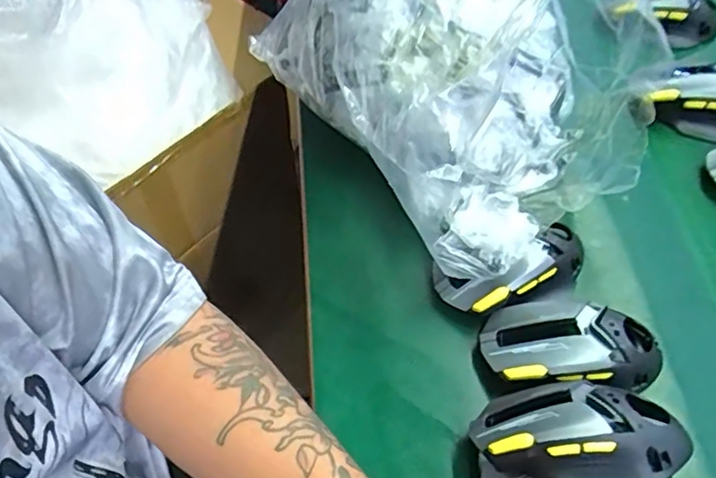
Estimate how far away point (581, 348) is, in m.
0.377
